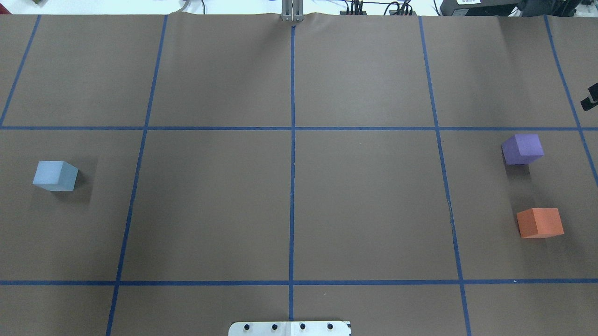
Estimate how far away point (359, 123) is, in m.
0.906
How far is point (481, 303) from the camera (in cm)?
74.7
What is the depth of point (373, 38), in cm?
101.9
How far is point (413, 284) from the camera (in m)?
0.760
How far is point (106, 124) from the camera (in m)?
0.898
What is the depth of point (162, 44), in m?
0.994
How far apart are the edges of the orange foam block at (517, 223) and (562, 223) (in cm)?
8.6
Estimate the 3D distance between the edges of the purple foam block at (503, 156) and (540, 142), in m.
0.086
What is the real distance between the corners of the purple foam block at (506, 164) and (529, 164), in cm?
5.1
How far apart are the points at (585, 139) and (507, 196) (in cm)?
30.1
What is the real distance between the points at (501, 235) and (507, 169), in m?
0.182
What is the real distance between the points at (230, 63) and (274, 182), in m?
0.397
